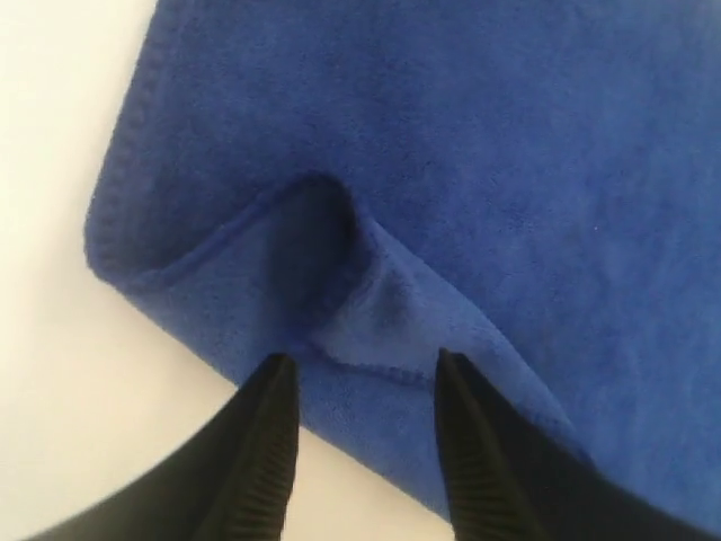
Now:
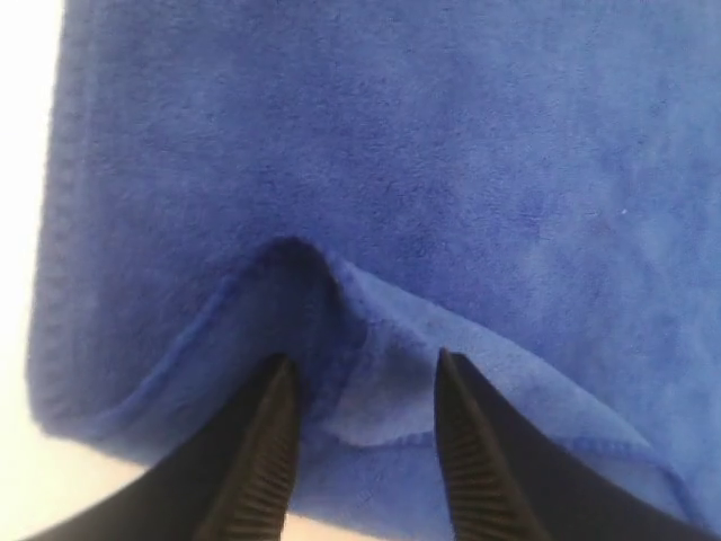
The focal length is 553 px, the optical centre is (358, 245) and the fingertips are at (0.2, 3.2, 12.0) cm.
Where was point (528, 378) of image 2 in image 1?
[486, 342]
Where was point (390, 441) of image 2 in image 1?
[363, 365]
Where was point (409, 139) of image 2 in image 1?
[433, 119]
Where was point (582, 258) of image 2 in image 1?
[552, 259]
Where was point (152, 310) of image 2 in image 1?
[194, 206]
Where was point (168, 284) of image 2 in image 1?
[211, 188]
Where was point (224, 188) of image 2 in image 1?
[274, 120]
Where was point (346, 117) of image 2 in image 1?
[386, 87]
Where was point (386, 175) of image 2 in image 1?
[407, 145]
